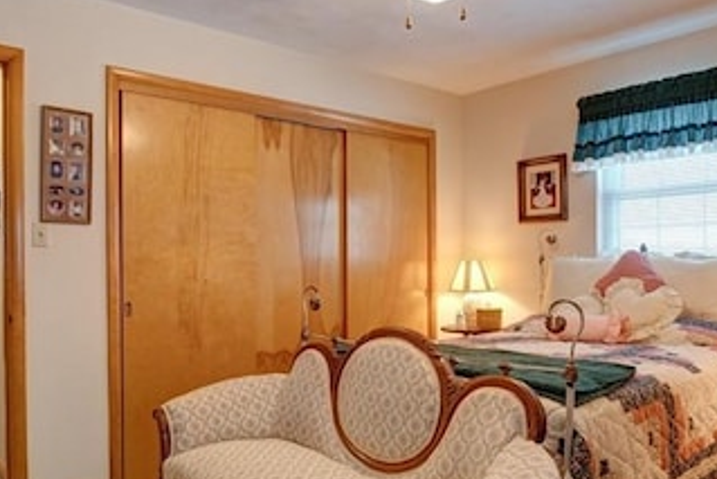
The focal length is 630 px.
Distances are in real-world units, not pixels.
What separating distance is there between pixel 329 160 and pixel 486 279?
1.51 metres

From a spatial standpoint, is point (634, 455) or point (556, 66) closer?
point (634, 455)

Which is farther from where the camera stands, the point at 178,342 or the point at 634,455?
the point at 178,342

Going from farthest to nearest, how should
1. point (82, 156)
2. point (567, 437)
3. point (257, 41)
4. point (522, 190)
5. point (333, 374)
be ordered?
point (522, 190), point (257, 41), point (82, 156), point (333, 374), point (567, 437)

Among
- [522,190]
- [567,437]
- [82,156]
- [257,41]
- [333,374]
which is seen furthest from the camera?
[522,190]

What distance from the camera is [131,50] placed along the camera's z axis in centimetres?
330

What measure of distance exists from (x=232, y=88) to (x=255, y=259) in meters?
1.00

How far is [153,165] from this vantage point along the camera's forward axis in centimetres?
336

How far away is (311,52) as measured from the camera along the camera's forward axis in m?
4.03

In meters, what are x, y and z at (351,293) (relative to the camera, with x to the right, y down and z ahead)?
(-0.05, 0.37, 4.30)

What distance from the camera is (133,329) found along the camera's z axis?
10.7 feet

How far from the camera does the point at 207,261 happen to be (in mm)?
3560

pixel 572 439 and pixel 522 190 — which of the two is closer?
pixel 572 439

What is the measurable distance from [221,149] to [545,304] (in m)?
2.30

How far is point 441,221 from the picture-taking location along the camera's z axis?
4884 millimetres

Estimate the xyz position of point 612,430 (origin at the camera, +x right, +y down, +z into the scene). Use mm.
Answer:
(832, 628, 2068)

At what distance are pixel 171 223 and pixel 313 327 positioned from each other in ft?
3.91

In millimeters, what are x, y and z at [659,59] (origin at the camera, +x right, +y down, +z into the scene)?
(1821, -1084, 3876)

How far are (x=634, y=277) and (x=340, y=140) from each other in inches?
79.2

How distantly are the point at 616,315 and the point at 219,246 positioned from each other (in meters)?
2.18

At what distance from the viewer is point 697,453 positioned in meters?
2.43

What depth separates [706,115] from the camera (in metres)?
3.60

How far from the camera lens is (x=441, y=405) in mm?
2081
